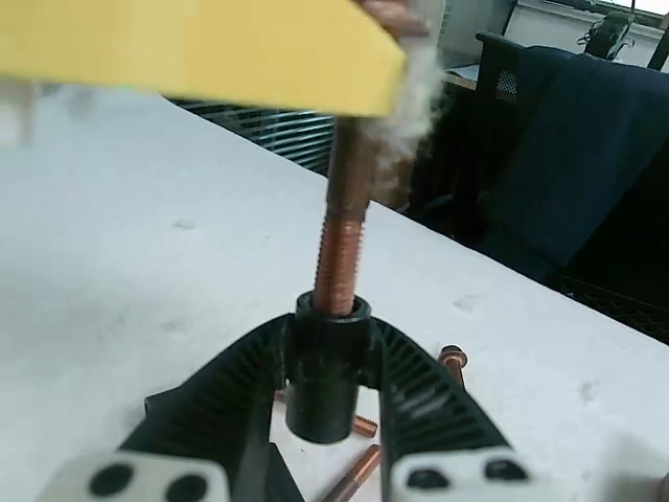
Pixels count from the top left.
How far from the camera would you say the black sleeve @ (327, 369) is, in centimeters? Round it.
12
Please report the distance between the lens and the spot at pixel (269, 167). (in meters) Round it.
0.57
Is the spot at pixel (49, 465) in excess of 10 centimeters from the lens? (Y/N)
Y.
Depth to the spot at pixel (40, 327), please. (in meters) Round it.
0.29
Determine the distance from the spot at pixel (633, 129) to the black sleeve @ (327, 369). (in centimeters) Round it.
44
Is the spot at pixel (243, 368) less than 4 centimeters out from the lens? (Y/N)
N.
